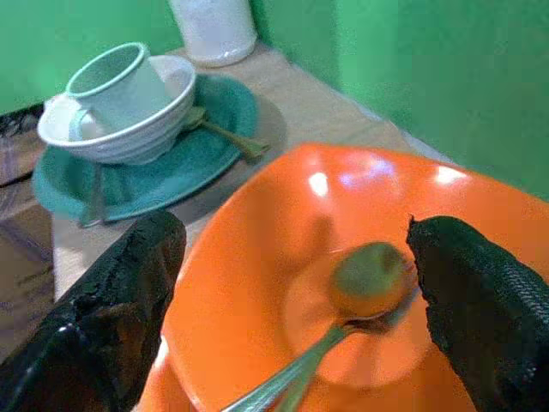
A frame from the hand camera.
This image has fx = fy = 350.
1. Let me know the depth of pixel (364, 299). Round it.
I'd estimate 20 cm.
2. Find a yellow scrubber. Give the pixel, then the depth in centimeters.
There isn't a yellow scrubber in this view.
3. Locate a green-handled spoon with one point.
(344, 314)
